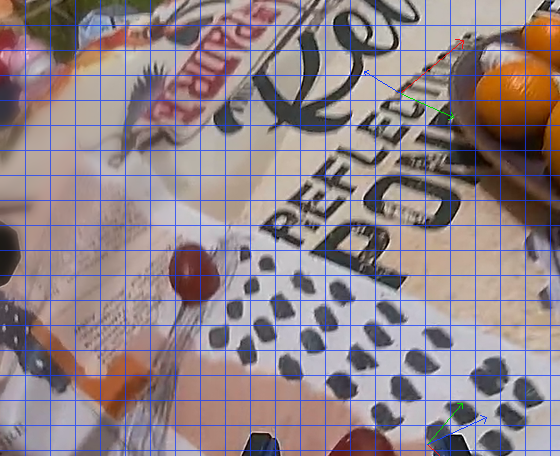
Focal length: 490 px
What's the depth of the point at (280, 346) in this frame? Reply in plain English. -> Along the camera's viewing axis, the point at (280, 346) is 16.9 cm out.
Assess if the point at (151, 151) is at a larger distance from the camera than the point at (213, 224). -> yes
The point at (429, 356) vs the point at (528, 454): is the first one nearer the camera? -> no
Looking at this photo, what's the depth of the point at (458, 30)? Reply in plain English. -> Measured from the camera, the point at (458, 30) is 30.4 cm away.
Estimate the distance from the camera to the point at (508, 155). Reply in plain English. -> Seen from the camera, the point at (508, 155) lies at a depth of 17.9 cm.
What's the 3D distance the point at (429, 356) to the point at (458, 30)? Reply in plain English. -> Straight-line distance, the point at (429, 356) to the point at (458, 30): 24.8 cm.
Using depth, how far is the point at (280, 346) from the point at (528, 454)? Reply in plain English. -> The estimated distance from the point at (528, 454) to the point at (280, 346) is 9.1 cm.
